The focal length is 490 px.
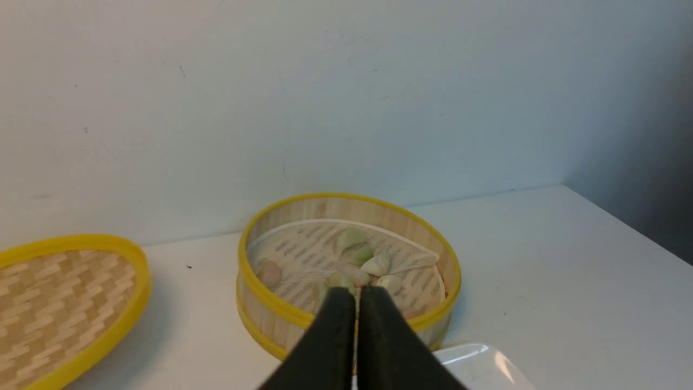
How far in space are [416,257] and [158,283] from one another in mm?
312

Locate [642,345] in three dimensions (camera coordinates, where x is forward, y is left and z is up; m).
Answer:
(0.616, -0.369, -0.182)

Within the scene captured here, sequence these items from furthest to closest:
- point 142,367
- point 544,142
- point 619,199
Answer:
point 619,199 > point 544,142 > point 142,367

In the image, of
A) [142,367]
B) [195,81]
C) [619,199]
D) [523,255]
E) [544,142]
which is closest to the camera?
[142,367]

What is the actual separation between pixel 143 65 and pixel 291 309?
0.938ft

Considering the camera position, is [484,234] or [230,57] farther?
[484,234]

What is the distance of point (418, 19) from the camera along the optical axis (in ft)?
2.045

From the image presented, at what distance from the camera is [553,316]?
0.637 meters

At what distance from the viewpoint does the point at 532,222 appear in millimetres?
849

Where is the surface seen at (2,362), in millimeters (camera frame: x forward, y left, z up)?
(399, 284, -132)

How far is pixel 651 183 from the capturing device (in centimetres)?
112.3

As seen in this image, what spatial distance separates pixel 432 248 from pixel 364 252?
0.091 m

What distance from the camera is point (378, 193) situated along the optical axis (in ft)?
2.505

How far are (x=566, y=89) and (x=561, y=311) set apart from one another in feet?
1.274

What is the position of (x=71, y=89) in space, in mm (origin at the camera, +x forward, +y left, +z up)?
(475, 268, 108)

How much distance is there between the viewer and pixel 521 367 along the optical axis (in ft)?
1.803

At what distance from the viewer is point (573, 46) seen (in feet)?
2.551

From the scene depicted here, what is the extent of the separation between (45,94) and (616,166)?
3.320 feet

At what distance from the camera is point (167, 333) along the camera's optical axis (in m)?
0.493

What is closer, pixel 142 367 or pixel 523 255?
pixel 142 367

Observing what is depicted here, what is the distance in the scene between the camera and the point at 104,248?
509 mm

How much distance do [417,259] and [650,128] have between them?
2.236 feet
